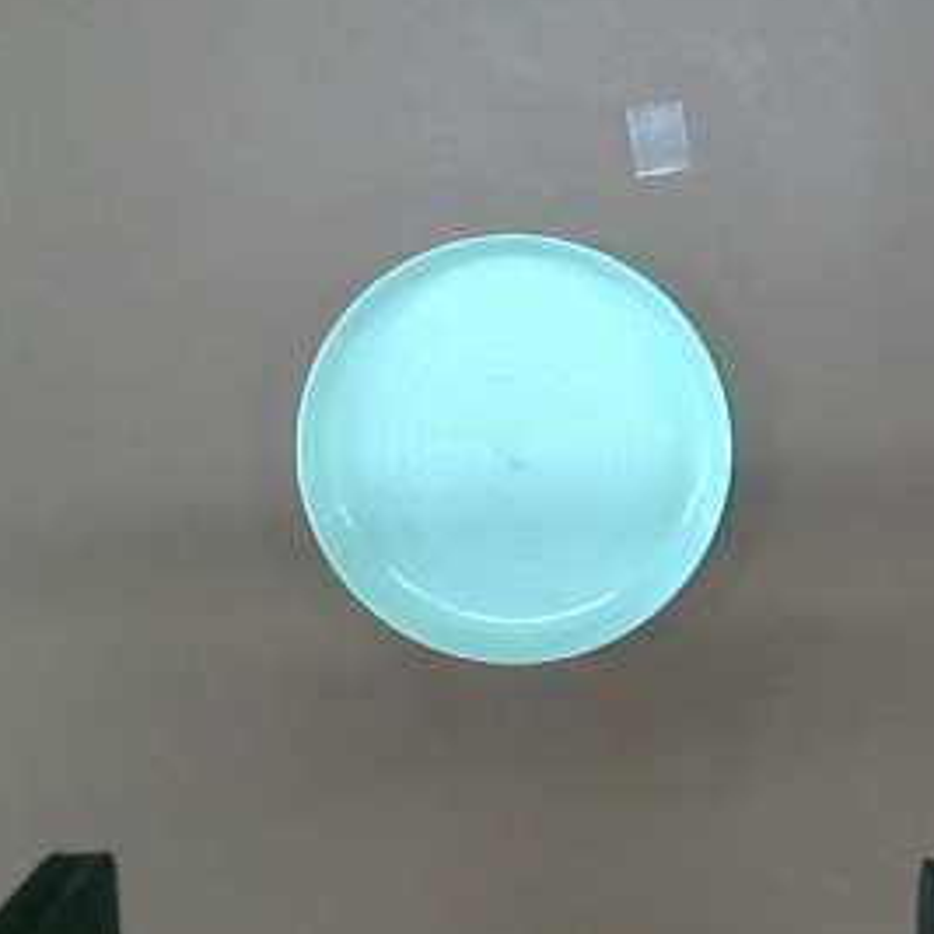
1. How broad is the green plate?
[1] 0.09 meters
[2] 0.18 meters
2
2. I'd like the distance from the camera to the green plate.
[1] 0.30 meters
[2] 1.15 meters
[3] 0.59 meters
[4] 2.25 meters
3
